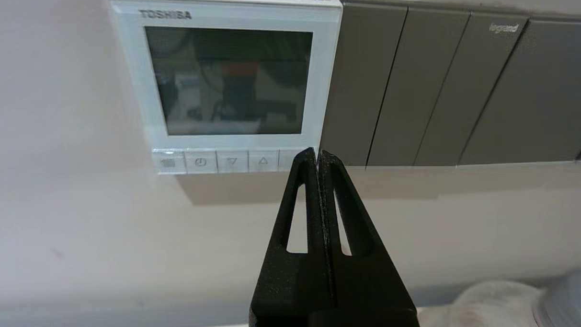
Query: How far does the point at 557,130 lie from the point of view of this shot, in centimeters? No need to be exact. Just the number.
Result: 18
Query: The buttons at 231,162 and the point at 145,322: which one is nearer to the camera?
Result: buttons at 231,162
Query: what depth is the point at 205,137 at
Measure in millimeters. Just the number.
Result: 153
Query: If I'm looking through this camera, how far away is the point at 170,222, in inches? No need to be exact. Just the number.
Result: 8
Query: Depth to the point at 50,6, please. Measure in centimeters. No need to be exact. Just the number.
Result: 12
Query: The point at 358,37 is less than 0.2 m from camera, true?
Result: Yes
